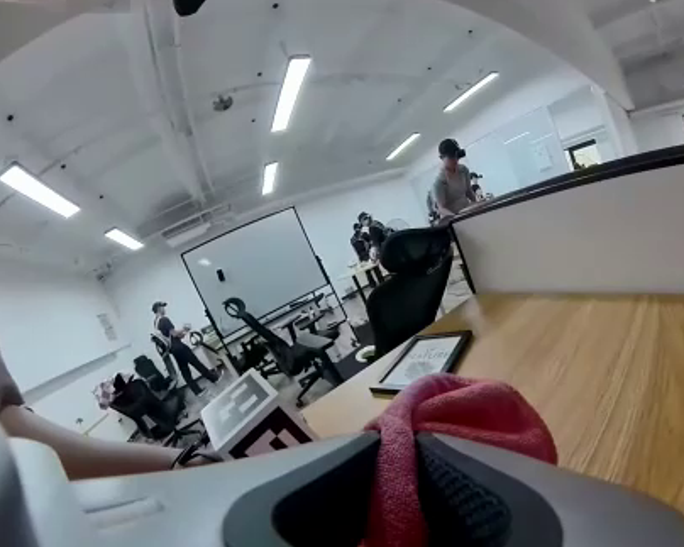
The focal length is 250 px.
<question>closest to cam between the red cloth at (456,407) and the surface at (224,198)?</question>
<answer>Depth-wise, of the red cloth at (456,407) and the surface at (224,198), the nearer is the red cloth at (456,407).</answer>
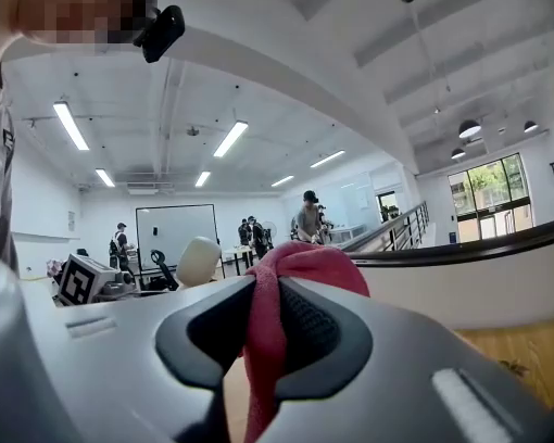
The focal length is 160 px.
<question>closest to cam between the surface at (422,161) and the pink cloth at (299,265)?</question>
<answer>Depth-wise, of the surface at (422,161) and the pink cloth at (299,265), the nearer is the pink cloth at (299,265).</answer>
